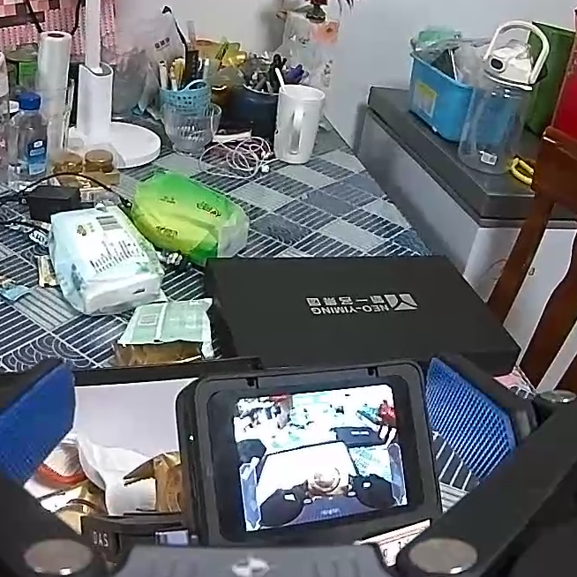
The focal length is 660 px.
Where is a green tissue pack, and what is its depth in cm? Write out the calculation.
Position in the image: (175, 212)
Edges: (134, 195), (244, 245)
Size in the image = sqrt((244 - 134)^2 + (245 - 195)^2) = 121 px
Actual size ≈ 15.1 cm
Depth = focal length * actual size / size in the image = 660 * 15.1 / 121 = 82.4 cm
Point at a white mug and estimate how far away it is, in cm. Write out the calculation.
Position in the image: (302, 104)
Edges: (290, 163), (303, 86)
Size in the image = sqrt((303 - 290)^2 + (163 - 86)^2) = 78 px
Actual size ≈ 13.5 cm
Depth = focal length * actual size / size in the image = 660 * 13.5 / 78 = 114.2 cm
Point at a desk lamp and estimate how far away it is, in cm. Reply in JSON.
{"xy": [136, 144], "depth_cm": 108.4}
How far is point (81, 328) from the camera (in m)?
0.675
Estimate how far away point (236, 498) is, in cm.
19.1
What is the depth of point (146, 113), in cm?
125.6
